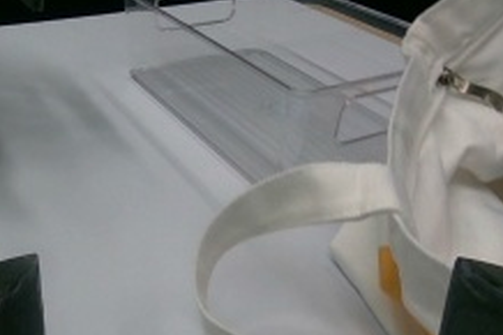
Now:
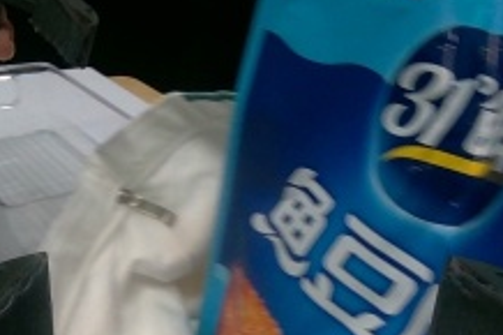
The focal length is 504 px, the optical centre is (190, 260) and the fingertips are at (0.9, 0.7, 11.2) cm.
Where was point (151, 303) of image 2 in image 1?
[475, 205]
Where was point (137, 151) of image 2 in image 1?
[468, 18]
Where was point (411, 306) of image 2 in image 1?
out of view
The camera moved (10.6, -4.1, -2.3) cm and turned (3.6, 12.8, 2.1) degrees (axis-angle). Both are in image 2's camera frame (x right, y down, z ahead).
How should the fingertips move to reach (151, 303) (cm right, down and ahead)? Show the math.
In image 1: (475, 205)
Lens distortion: small
Without the rotation = (475, 205) rotated by (-3.6, -12.8, -2.1) degrees = (339, 233)
Disparity in x = 339 - 151 = 188 px
Pixels from centre = 339 - 190 = 149 px
Depth = (focal length * move right - pixels from centre * move ahead) / disparity = (504 * 10.6 - 149 * (-2.3)) / 188 = (5342.4 - (-342.7)) / 188 = 5685.1 / 188 = 30.2 cm
Right of the camera = (x - centre x) * depth / focal length = (151 - 190) * 30.2 / 504 = -2.3 cm
Down from the camera = (y - centre y) * depth / focal length = (303 - 260) * 30.2 / 504 = 2.6 cm
From the fingertips = (right, down, depth) - fingertips = (-2.3, 2.6, 30.2) - (0.9, 0.7, 11.2) = (-3.2, 1.9, 19.0) cm
Between the fingers? no
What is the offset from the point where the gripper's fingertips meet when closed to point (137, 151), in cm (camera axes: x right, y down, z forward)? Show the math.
In image 1: (468, 18)
Lens distortion: small
Without the rotation = (468, 18) rotated by (-3.6, -12.8, -2.1) degrees = (323, 68)
Disparity in x = 323 - 137 = 186 px
Pixels from centre = 323 - 190 = 133 px
Depth = (focal length * move right - pixels from centre * move ahead) / disparity = (504 * 10.6 - 133 * (-2.3)) / 186 = (5342.4 - (-305.9)) / 186 = 5648.3 / 186 = 30.4 cm
Right of the camera = (x - centre x) * depth / focal length = (137 - 190) * 30.4 / 504 = -3.2 cm
Down from the camera = (y - centre y) * depth / focal length = (151 - 260) * 30.4 / 504 = -6.6 cm
From the fingertips = (right, down, depth) - fingertips = (-3.2, -6.6, 30.4) - (0.9, 0.7, 11.2) = (-4.1, -7.3, 19.2) cm
Between the fingers? no
